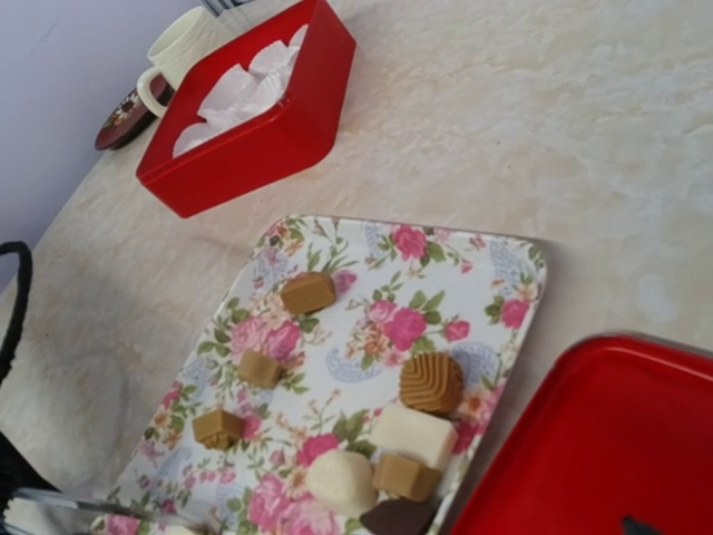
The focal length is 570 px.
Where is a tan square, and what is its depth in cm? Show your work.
Pixel: (259, 370)
Endpoints: (240, 361), (278, 379)
Size in the image = √((278 − 240)² + (379 − 361)²) = 42 px
Actual size ≈ 2.3 cm
Depth = focal length × actual size / size in the image = 570 × 2.3 / 42 = 31.2 cm
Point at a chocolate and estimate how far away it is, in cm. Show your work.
Pixel: (310, 292)
Endpoints: (283, 301), (333, 284)
Size in the image = √((333 − 283)² + (301 − 284)²) = 53 px
Actual size ≈ 3.2 cm
Depth = focal length × actual size / size in the image = 570 × 3.2 / 53 = 34.4 cm
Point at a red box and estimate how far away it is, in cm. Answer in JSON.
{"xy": [285, 139], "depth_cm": 42.5}
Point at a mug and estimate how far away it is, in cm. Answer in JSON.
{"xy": [196, 33], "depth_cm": 60.2}
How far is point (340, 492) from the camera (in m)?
0.24
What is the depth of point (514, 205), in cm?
30.5
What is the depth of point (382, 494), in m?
0.25
